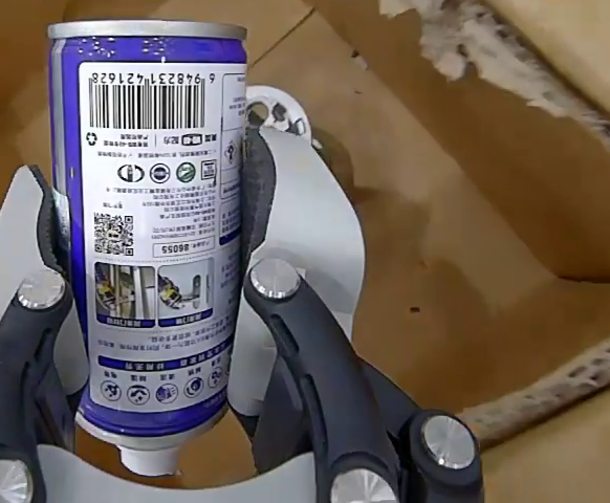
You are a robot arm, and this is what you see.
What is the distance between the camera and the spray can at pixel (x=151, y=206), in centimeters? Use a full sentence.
The spray can at pixel (x=151, y=206) is at a depth of 9.4 cm.
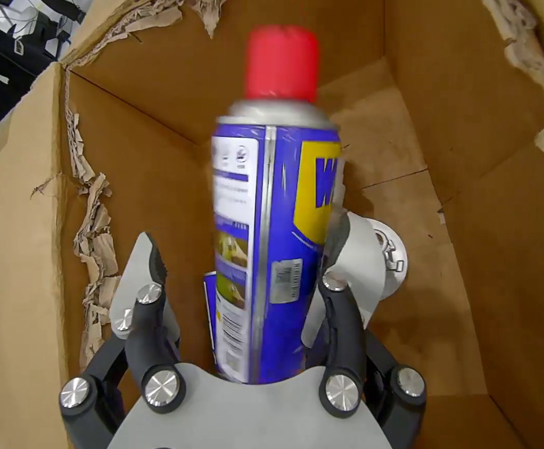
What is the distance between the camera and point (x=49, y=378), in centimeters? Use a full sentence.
Point (x=49, y=378) is at a depth of 12.1 cm.
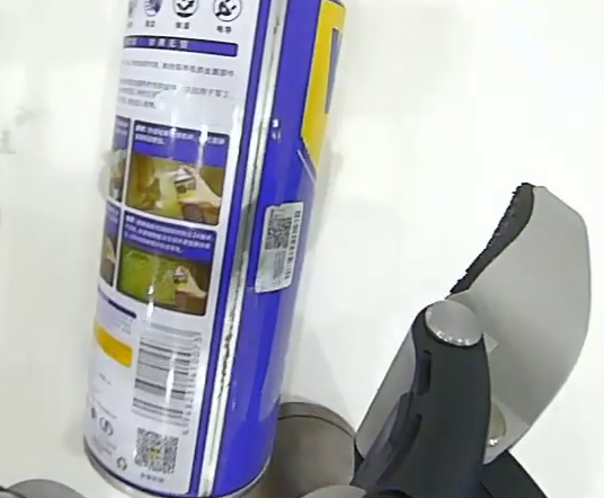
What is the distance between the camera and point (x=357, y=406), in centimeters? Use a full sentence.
Point (x=357, y=406) is at a depth of 23.4 cm.
